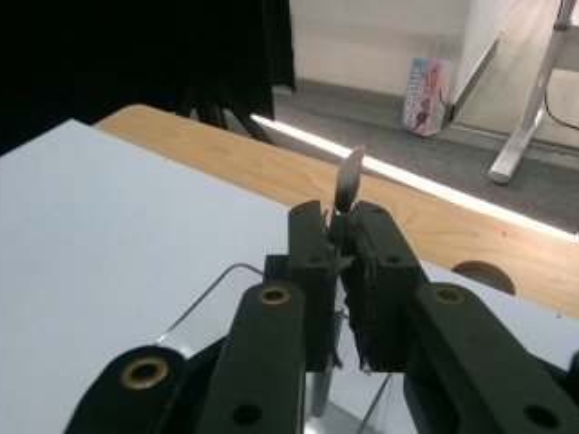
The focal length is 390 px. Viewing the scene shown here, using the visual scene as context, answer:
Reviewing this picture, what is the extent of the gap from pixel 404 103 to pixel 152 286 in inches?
60.52

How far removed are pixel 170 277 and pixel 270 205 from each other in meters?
0.11

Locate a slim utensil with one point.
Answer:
(348,181)

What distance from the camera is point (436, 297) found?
0.228 feet

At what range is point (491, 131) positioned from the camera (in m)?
1.50

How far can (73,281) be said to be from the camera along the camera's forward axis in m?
0.33

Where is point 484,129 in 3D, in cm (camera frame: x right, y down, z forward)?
(75.9, -34.2, 151.2)

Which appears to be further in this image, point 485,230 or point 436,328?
point 485,230

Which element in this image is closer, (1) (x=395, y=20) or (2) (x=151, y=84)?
(2) (x=151, y=84)

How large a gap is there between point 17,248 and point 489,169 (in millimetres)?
1416

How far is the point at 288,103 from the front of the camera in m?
1.86

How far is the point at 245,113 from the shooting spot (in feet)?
4.94

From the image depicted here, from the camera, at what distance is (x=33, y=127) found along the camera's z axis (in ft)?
3.28

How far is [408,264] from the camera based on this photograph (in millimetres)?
76

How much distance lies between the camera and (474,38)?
4.877 feet

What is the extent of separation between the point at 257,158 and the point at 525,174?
1226 millimetres

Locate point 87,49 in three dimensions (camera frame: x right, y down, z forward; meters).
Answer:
(-0.544, -0.452, 1.066)

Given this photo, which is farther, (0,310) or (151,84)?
(151,84)
